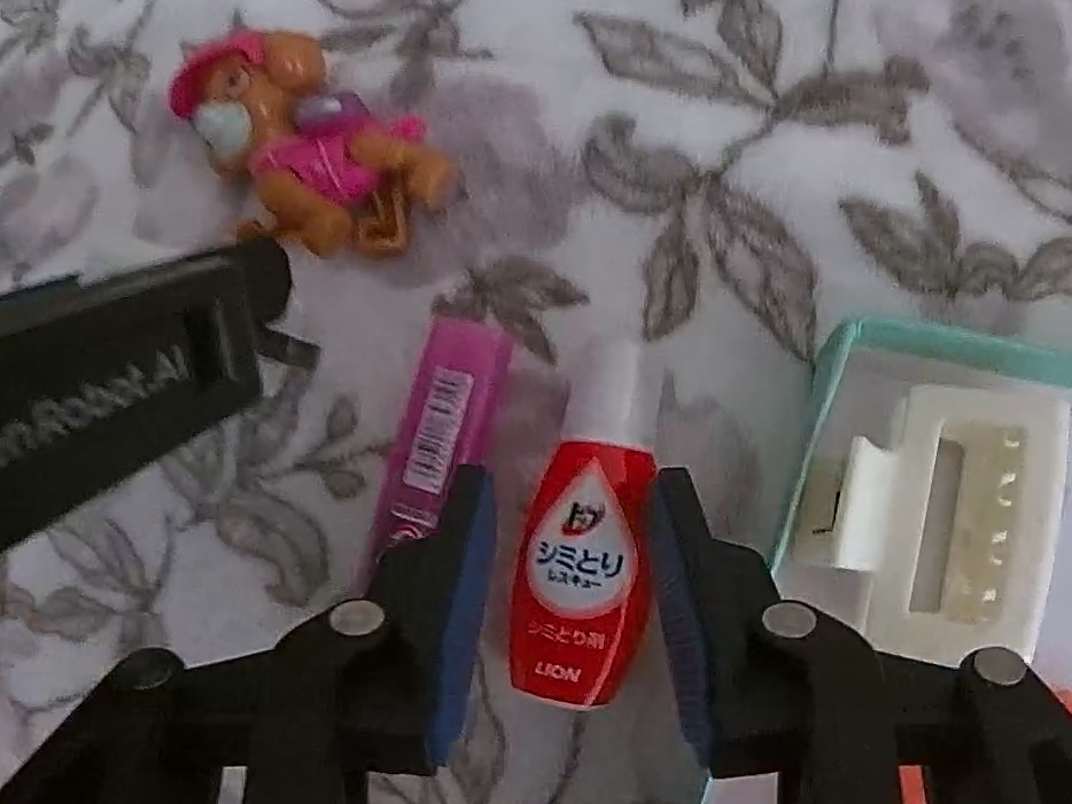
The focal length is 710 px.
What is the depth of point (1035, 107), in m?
0.161
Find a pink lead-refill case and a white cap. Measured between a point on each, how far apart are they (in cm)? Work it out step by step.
Pink lead-refill case: pixel (458, 384), depth ≈ 15.1 cm
White cap: pixel (618, 384), depth ≈ 14.1 cm
Offset across the image ≈ 3.4 cm
Depth offset = 15.1 − 14.1 = 1.0 cm
Total distance = √(offset across the image² + depth offset²) = √(3.4² + 1.0²) = 3.5 cm
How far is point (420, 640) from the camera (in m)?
0.076
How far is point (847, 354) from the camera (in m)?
0.119
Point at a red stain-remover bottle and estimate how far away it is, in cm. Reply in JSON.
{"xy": [580, 586], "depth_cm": 12.5}
